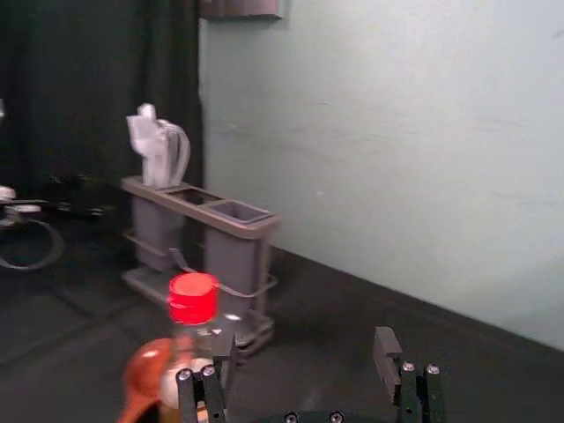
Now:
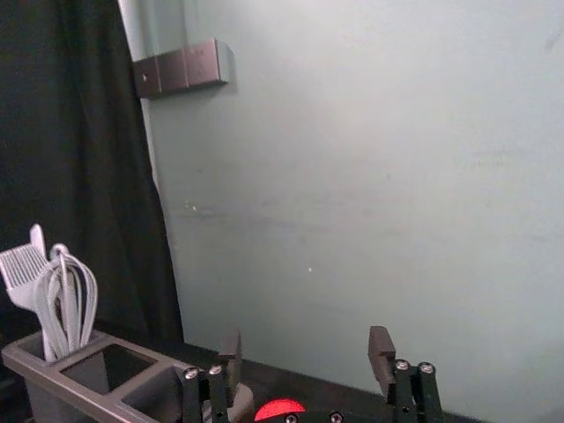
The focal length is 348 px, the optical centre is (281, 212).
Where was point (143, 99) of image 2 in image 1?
[202, 19]
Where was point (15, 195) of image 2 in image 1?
[90, 85]
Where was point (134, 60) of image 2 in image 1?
out of view
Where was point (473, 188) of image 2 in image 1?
[466, 146]
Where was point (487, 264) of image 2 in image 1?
[462, 210]
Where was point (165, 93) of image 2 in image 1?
[224, 18]
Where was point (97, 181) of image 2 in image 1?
[155, 86]
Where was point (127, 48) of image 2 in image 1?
out of view
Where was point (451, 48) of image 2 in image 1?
[478, 24]
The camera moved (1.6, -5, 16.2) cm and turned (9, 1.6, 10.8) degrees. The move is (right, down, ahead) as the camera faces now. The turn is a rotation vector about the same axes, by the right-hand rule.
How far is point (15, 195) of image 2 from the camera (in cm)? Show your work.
Match in image 1: (90, 85)
Lens distortion: small
Corrected for the turn = (90, 85) rotated by (-9, -1.6, -10.8) degrees = (69, 180)
Shift in x = 69 - 15 = 54 px
Pixels from centre = 69 - 281 = -212 px
Depth = (focal length * move right - pixels from centre * move ahead) / shift = (348 * 1.6 - (-212) * 16.2) / 54 = (556.8 - (-3434.4)) / 54 = 3991.2 / 54 = 73.9 cm
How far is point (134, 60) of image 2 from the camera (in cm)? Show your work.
Match in image 1: out of view, so can't triangulate
Estimated depth ≈ 84.6 cm
